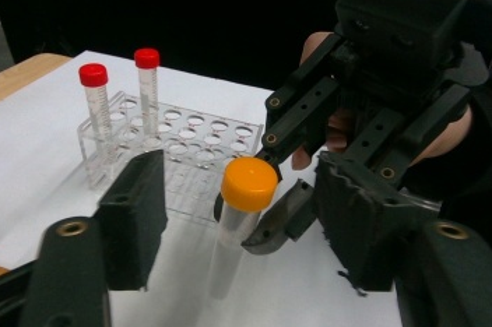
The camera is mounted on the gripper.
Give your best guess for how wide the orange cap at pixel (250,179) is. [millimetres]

About 19 millimetres, judging by the image.

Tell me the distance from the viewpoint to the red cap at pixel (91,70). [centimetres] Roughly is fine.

I'd say 23 centimetres.

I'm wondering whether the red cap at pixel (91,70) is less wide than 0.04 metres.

Yes

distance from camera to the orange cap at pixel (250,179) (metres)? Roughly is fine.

The camera is 0.11 metres from the orange cap at pixel (250,179).

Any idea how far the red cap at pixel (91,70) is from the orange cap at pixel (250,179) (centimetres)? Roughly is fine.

Estimated: 18 centimetres.

